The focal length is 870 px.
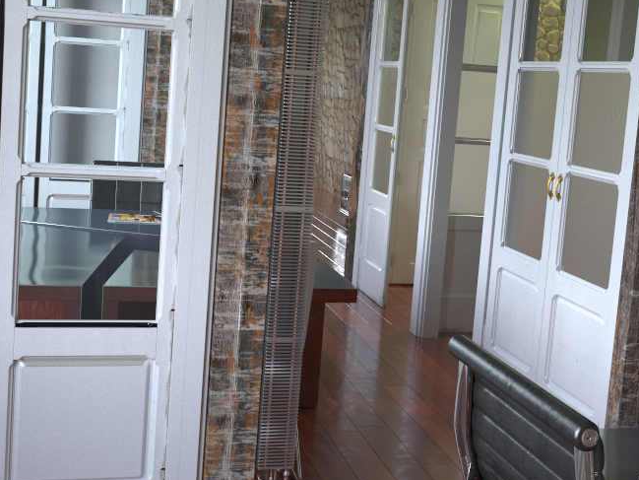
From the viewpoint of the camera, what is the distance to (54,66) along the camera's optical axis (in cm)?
236

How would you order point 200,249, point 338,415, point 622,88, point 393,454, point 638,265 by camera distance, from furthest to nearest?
1. point 338,415
2. point 393,454
3. point 622,88
4. point 638,265
5. point 200,249

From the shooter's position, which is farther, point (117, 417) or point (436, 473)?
point (436, 473)

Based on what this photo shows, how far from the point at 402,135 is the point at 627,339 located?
359 centimetres

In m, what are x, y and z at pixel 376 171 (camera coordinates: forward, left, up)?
(6.01, -0.39, 0.48)

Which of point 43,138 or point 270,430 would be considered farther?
point 270,430

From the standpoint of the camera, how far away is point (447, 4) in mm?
4878

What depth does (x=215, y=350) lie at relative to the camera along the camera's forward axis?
2.60 metres

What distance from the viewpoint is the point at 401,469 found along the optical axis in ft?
11.4

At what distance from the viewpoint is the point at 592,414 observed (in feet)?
11.7

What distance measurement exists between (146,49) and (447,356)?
3.01 meters

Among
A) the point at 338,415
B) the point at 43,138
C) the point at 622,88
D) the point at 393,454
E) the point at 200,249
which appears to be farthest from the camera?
the point at 338,415

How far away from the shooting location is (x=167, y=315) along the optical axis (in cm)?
257

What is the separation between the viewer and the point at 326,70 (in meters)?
11.6

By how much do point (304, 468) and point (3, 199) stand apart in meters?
1.63

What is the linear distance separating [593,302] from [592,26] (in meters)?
1.11

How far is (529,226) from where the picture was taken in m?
4.04

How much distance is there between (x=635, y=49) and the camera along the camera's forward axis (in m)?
3.26

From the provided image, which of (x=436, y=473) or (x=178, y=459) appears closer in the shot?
(x=178, y=459)

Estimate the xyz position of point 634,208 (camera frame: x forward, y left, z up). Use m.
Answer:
(2.83, -1.00, 0.10)

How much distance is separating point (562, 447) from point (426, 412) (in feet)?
9.01

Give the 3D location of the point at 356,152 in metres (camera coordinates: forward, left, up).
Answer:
(6.43, -0.28, 0.65)

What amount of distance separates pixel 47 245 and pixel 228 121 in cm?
62
